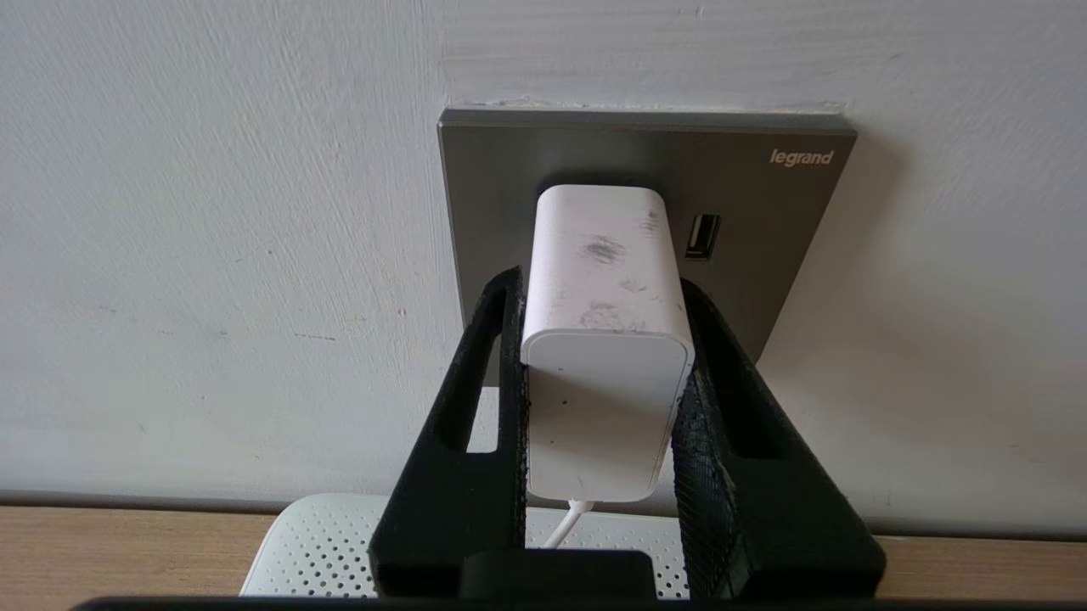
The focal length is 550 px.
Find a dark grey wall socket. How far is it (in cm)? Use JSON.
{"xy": [764, 220], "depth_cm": 12.5}
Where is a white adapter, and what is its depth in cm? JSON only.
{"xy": [605, 280], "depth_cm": 10.2}
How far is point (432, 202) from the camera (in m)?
0.135
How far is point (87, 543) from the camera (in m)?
0.236
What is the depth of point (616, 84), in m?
0.113
